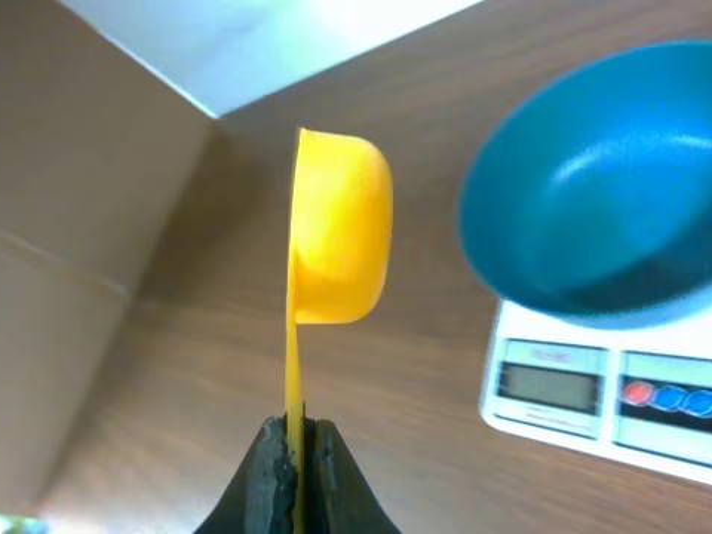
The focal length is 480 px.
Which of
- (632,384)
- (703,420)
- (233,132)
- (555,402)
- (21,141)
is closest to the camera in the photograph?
(703,420)

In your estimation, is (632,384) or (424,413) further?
(424,413)

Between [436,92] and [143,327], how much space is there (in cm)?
58.7

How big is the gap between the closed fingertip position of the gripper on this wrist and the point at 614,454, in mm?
261

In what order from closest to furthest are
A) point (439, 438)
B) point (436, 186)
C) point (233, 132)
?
point (439, 438), point (436, 186), point (233, 132)

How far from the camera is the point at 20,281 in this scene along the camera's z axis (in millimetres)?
744

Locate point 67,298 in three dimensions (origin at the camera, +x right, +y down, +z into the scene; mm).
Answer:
(-506, 56, 794)

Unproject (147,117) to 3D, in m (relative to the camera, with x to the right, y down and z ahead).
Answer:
(-0.410, -0.294, 0.907)

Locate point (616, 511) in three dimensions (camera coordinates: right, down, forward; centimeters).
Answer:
(14.7, 13.9, 28.9)

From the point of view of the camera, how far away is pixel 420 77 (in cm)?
60.3

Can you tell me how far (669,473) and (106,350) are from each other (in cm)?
84.0

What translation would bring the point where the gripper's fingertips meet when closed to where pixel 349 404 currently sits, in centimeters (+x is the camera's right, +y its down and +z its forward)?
(0.3, 9.0, 34.7)

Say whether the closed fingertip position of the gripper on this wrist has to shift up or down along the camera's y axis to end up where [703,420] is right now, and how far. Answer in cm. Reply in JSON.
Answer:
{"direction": "down", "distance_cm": 4.6}

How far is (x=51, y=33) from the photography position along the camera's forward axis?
0.786 metres

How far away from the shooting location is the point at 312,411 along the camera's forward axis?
46.5 cm

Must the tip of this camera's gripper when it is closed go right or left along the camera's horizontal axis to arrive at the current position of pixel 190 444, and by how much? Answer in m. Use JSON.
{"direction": "left", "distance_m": 0.188}

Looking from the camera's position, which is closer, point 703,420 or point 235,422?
point 703,420

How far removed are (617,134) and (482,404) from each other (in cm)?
20.7

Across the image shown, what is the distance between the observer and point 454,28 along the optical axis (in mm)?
605

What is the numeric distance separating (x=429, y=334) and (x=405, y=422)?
0.249ft

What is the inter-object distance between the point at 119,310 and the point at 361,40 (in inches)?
24.64

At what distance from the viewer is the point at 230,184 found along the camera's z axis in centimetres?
81.6

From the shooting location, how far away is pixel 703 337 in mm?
283

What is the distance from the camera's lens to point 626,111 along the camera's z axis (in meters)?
0.323

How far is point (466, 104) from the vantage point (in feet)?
1.730

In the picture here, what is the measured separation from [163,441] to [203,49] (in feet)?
2.115

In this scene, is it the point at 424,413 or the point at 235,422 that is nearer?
the point at 424,413
